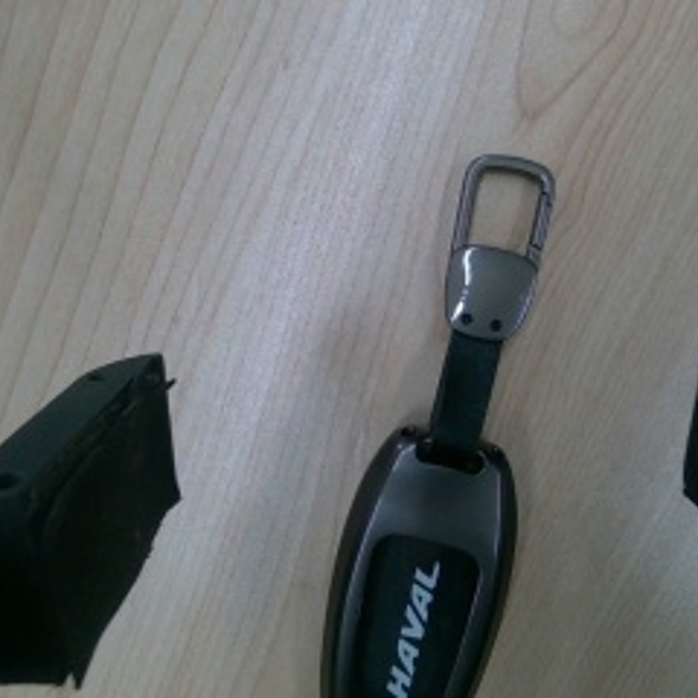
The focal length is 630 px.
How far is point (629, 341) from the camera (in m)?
0.152
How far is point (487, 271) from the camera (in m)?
0.146
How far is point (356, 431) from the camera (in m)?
0.162
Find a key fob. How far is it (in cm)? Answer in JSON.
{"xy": [426, 545], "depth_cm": 14.5}
